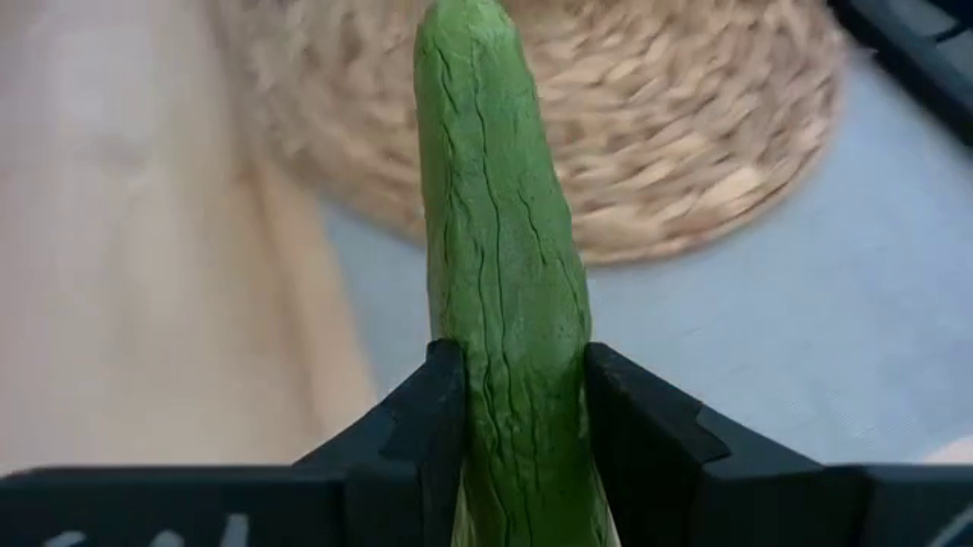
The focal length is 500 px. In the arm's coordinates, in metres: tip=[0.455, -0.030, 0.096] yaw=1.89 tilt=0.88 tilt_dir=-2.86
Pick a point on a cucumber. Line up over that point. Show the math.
Cucumber: pixel (508, 290)
Going straight down, the gripper lands at: (531, 360)
Offset right in the image ≈ -0.005 m
Offset up in the image ≈ 0.010 m
Image right, in the arm's axes = (cos(yaw), sin(yaw)) = (cos(1.89), sin(1.89)) = (-0.314, 0.949)
Image up, in the arm's axes = (-sin(yaw), cos(yaw)) = (-0.949, -0.314)
Move = offset right × image right + offset up × image up = -0.005 × (-0.314, 0.949) + 0.010 × (-0.949, -0.314) = (-0.008, -0.008) m
New position = tip + move = (0.455, -0.030) + (-0.008, -0.008) = (0.447, -0.038) m
Length of the move = √((-0.008)² + (-0.008)²) = 0.011 m
Lined up already (within 0.02 m)? 0.011 < 0.02, so yes
